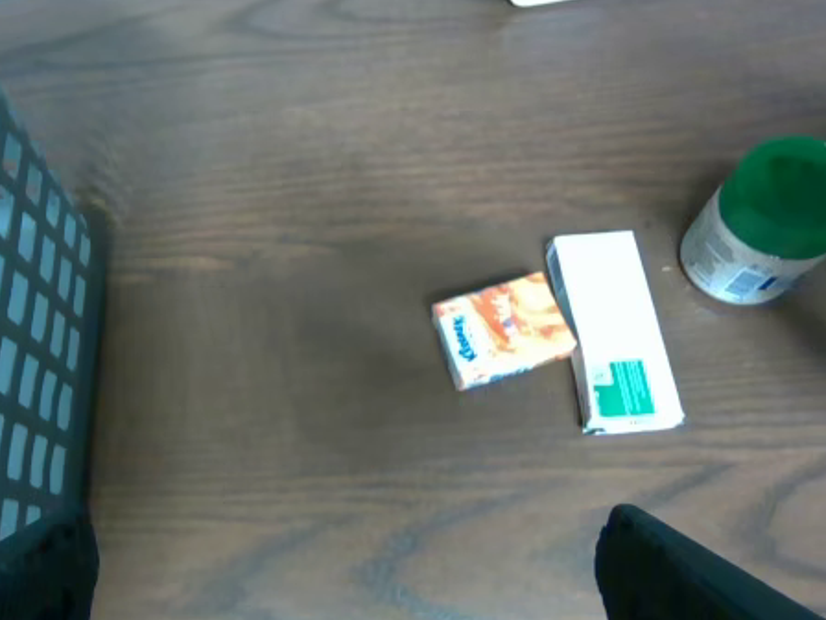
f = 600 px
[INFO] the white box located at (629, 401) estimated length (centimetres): 12.4
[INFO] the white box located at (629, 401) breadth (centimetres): 4.8
